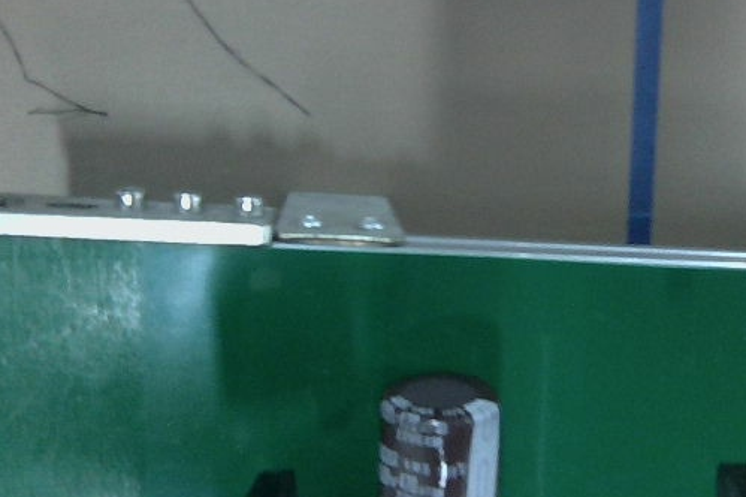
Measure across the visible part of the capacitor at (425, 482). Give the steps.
True size ≈ 3.1 cm
Endpoints: (379, 481), (495, 484)
Size in pixels = √((495 − 379)² + (484 − 481)²) = 116 px
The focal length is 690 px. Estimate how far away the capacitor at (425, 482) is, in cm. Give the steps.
Depth = focal length × true size ÷ size in pixels = 690 × 3.1 ÷ 116 = 18.4 cm
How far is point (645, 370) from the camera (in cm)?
19.9
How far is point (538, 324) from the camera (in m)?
0.191
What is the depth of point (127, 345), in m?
0.172
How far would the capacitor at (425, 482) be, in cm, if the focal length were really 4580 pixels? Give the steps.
Depth = focal length × true size ÷ size in pixels = 4580 × 3.1 ÷ 116 = 122.4 cm
